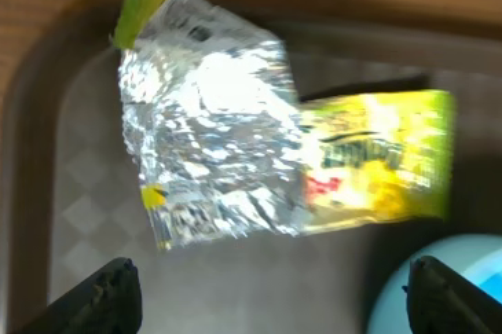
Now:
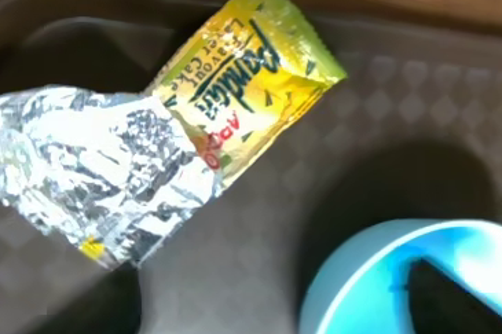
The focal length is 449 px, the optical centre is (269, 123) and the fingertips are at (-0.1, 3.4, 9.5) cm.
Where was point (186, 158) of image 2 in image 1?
[278, 181]
